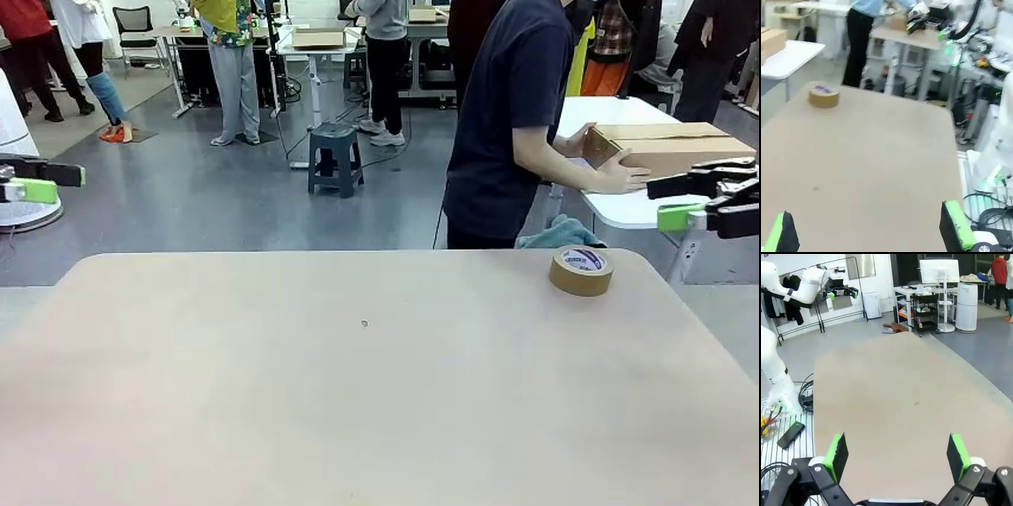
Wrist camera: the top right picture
**Question:** open gripper how much for the tape roll at [823, 96]?
Options: 4.9 cm | 10.3 cm
**Answer:** 10.3 cm

